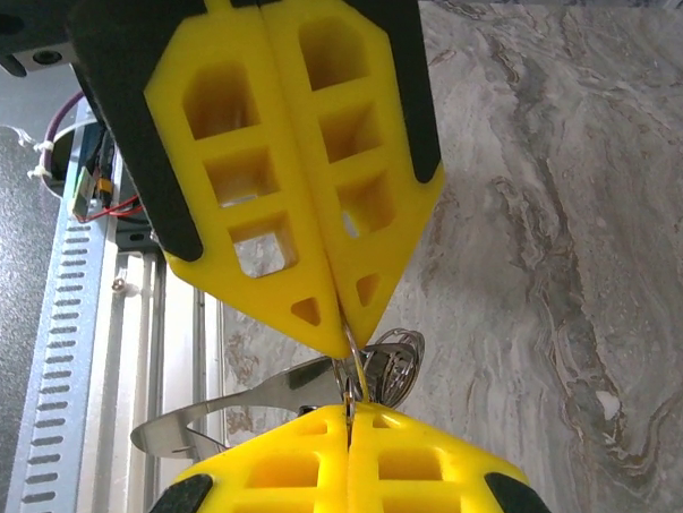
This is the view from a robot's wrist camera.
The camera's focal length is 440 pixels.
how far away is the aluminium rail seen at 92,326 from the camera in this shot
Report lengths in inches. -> About 12.8 in.
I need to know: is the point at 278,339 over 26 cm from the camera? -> Yes.
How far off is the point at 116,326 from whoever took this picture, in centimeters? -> About 32.6 cm.
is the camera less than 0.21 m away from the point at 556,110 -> No.
